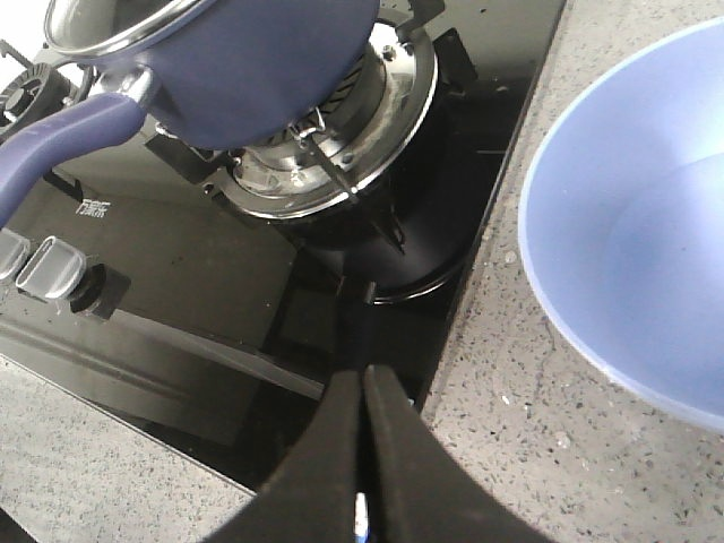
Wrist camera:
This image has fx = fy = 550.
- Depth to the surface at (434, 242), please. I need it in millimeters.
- 301 mm
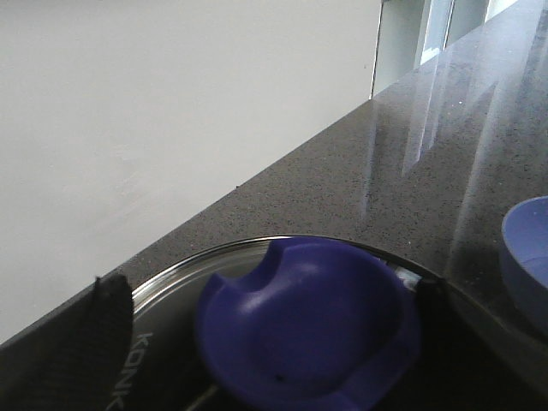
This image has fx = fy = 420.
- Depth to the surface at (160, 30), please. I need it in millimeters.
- 359 mm
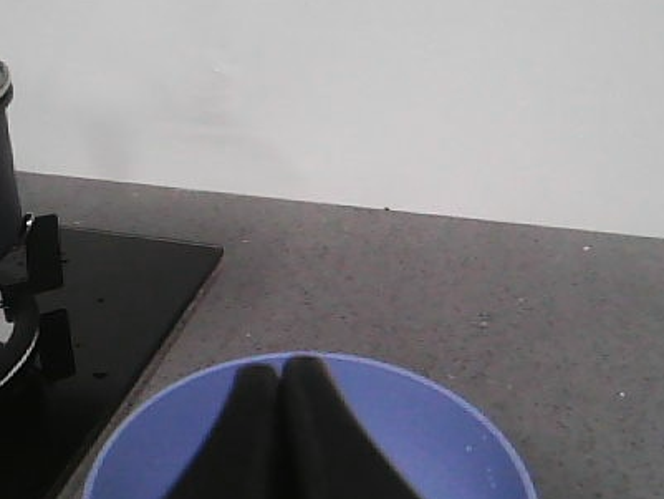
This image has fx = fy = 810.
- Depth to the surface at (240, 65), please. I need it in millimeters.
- 619 mm
